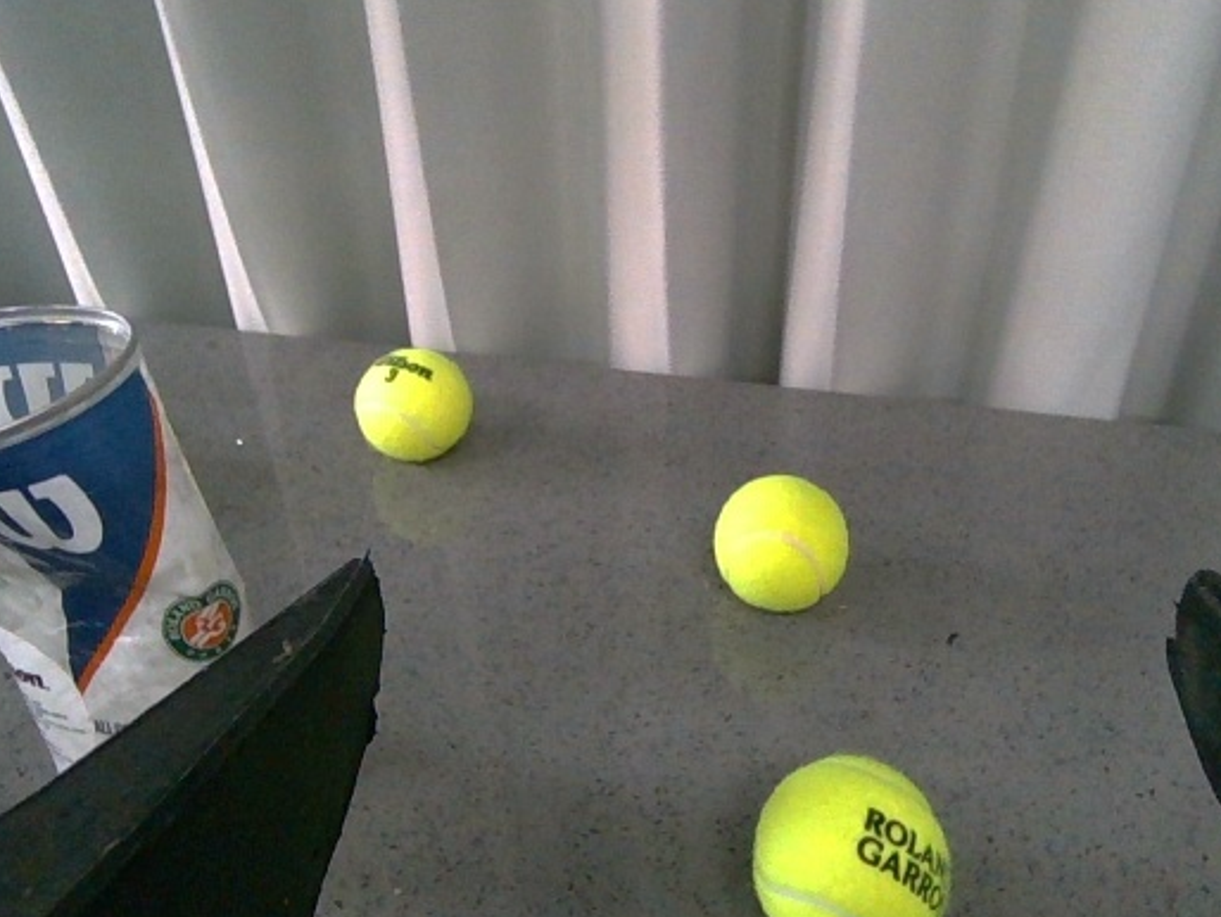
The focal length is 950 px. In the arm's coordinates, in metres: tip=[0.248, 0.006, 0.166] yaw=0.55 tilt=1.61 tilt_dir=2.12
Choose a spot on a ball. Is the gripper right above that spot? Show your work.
Ball: at (851, 849)
Where the gripper would land: below the image
Offset right in the image ≈ 0.042 m
Offset up in the image ≈ 0.118 m
Image right, in the arm's axes = (cos(yaw), sin(yaw)) = (cos(0.55), sin(0.55)) = (0.853, 0.523)
Image up, in the arm's axes = (-sin(yaw), cos(yaw)) = (-0.523, 0.853)
Move = offset right · image right + offset up · image up = 0.042 · (0.853, 0.523) + 0.118 · (-0.523, 0.853) = (-0.026, 0.123) m
Goal = tip + move = (0.248, 0.006) + (-0.026, 0.123) = (0.222, 0.129) m
Distance to move = √((-0.026)² + 0.123²) = 0.126 m
Lined up (within 0.02 m)? 0.126 ≥ 0.02, so no
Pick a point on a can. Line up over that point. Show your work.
Can: at (74, 514)
Where the gripper would land: below the image
Offset right in the image ≈ -0.184 m
Offset up in the image ≈ 0.141 m
Image right, in the arm's axes = (cos(yaw), sin(yaw)) = (cos(0.55), sin(0.55)) = (0.853, 0.523)
Image up, in the arm's axes = (-sin(yaw), cos(yaw)) = (-0.523, 0.853)
Move = offset right · image right + offset up · image up = -0.184 · (0.853, 0.523) + 0.141 · (-0.523, 0.853) = (-0.231, 0.024) m
Goal = tip + move = (0.248, 0.006) + (-0.231, 0.024) = (0.017, 0.030) m
Distance to move = √((-0.231)² + 0.024²) = 0.232 m
Lined up to begin with (within 0.02 m)? 0.232 ≥ 0.02, so no
